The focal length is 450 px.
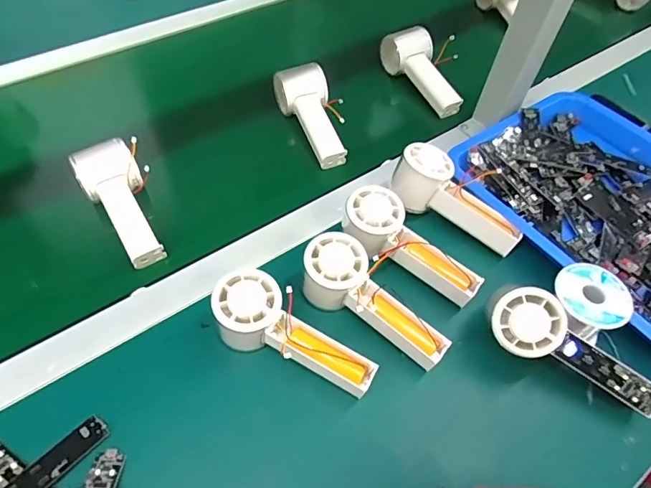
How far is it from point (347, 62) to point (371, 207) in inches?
24.78

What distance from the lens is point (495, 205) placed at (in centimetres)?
48.8

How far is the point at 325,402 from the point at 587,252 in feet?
1.029

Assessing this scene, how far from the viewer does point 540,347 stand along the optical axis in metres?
0.373

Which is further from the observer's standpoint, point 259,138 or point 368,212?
point 259,138

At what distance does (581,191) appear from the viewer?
52.1cm

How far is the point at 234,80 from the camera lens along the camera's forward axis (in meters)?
1.047

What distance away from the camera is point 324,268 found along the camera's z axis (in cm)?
40.1

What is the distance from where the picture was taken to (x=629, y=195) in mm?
516

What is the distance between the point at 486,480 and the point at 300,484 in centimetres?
15.6

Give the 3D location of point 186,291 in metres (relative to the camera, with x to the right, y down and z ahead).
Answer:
(-0.131, 0.044, 0.422)

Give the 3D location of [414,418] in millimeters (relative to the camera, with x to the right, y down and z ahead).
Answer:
(78, 153, 393)

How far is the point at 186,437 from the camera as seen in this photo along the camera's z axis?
0.388 m

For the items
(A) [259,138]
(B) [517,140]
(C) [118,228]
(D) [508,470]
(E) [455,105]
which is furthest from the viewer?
(A) [259,138]

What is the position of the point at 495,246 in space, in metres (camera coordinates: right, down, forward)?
(0.180, 0.003, 0.476)

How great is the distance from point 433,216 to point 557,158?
0.181 metres

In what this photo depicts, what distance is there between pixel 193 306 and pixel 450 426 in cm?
25.7

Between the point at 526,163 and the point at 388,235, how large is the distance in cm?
22.3

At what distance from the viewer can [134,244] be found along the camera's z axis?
1.499 ft

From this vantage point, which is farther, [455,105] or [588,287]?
[455,105]

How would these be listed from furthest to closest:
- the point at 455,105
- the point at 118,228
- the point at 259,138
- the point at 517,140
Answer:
the point at 259,138
the point at 455,105
the point at 517,140
the point at 118,228

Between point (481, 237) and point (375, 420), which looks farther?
point (481, 237)

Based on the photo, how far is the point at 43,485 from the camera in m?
0.331
